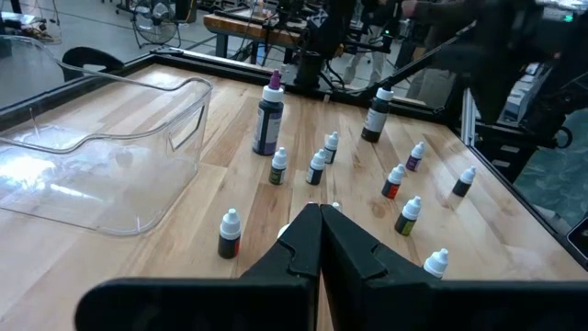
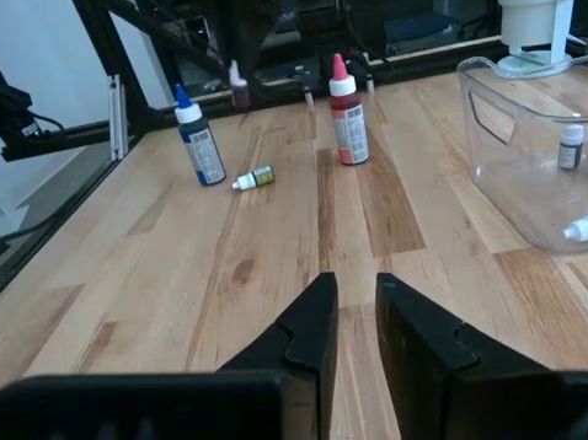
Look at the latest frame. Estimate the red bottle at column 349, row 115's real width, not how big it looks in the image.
approximately 0.034 m
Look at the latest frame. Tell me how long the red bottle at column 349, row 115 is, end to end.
approximately 0.122 m
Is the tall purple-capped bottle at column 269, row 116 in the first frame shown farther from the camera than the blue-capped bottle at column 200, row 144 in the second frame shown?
no
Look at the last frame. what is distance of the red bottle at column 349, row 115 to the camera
approximately 0.435 m
